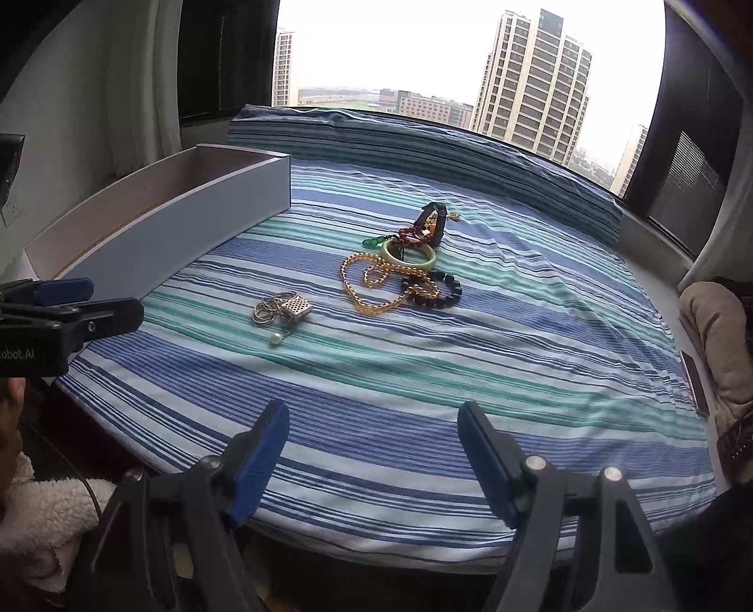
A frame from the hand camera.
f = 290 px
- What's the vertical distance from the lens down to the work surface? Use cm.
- 23 cm
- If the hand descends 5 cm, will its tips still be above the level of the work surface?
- yep
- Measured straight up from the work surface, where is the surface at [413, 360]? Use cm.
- 0 cm
